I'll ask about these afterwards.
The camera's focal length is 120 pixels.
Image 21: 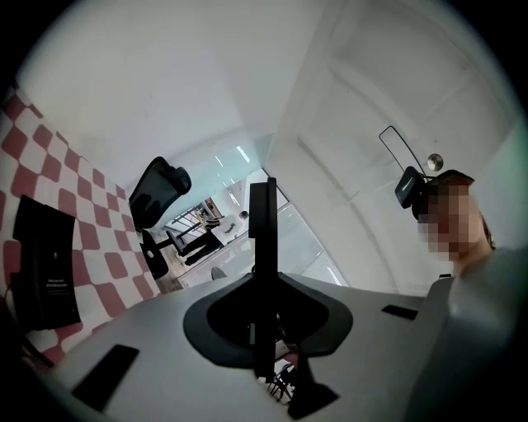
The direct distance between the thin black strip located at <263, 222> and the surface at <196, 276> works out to 2.0 m.
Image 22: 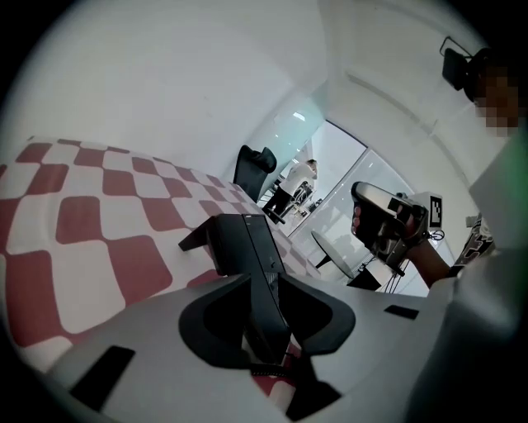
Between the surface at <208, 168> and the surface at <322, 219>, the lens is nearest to the surface at <208, 168>.
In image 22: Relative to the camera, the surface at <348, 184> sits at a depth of 1.6 m.
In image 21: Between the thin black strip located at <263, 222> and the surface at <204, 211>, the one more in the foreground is the thin black strip located at <263, 222>.
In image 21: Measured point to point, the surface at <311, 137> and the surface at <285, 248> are 2.1 m apart.
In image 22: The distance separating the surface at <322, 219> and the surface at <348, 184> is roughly 0.7 m.
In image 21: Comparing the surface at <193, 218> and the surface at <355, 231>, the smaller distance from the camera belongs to the surface at <355, 231>.
